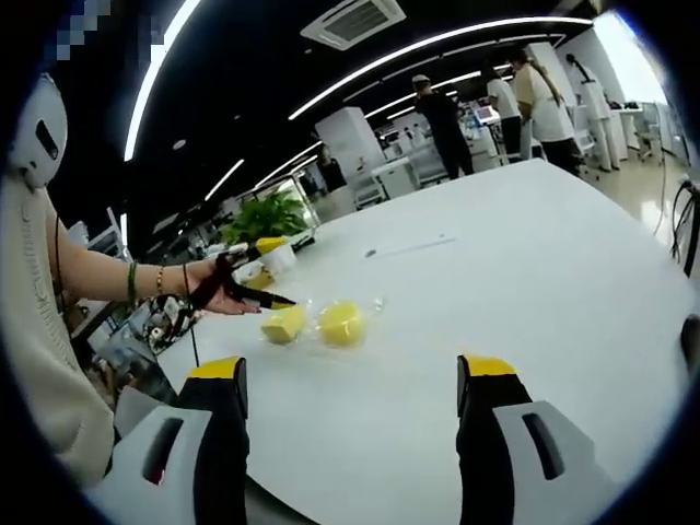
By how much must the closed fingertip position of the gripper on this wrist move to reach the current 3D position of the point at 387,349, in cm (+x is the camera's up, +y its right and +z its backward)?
(-7.7, 4.2, -18.8)

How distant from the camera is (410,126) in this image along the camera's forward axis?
5228 millimetres

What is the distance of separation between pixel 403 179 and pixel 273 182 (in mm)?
3502

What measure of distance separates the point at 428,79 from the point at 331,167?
1.858m

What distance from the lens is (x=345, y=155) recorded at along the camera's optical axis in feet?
17.382

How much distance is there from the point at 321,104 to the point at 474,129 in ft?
11.206

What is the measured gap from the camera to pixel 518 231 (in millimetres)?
390

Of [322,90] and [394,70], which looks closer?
[322,90]

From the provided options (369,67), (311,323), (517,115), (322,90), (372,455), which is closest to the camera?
(372,455)

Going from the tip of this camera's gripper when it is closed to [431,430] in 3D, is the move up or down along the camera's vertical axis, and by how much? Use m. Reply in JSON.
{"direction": "down", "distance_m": 0.120}

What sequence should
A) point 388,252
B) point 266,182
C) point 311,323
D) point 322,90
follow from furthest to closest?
point 266,182
point 322,90
point 388,252
point 311,323

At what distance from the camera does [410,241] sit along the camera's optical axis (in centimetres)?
60.7

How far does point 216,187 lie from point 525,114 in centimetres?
601.8

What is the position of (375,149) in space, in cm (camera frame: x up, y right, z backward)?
(276.0, 61.4, -537.6)

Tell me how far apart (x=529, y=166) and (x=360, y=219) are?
2.701 ft

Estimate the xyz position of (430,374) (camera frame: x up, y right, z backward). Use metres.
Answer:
(-0.140, 0.095, -0.242)

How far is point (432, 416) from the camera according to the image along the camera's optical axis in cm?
19.1

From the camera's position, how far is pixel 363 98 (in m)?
5.177

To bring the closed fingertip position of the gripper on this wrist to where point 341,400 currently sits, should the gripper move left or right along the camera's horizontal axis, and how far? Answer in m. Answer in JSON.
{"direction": "left", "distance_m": 0.024}

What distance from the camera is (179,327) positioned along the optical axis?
2.737ft

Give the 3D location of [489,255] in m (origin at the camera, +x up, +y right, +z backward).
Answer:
(0.005, 0.261, -0.382)

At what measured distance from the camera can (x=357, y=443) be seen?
197 mm

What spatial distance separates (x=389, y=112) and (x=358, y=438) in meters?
6.700

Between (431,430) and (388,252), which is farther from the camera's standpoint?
(388,252)

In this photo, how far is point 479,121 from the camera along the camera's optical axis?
2.447m

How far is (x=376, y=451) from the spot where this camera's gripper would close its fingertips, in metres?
0.157
